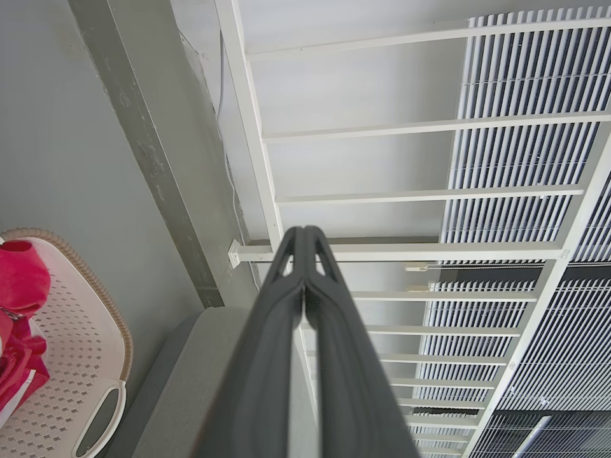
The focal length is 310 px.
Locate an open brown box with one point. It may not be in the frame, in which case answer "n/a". n/a
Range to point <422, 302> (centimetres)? 126.3 cm
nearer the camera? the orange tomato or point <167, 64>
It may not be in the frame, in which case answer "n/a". n/a
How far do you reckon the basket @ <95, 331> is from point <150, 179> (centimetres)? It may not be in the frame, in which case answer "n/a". 37.8 cm
